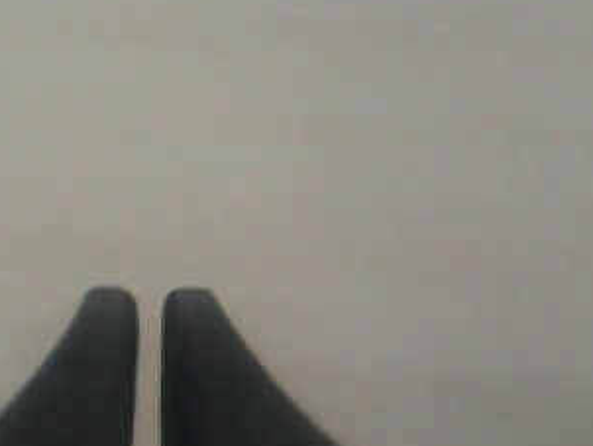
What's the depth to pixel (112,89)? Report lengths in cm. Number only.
55.7

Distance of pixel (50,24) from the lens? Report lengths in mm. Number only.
625

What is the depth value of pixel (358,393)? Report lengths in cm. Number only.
37.7

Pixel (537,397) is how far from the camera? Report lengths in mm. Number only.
382

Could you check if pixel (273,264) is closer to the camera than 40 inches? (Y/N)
Y

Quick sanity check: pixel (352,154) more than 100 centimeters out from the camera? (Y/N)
N

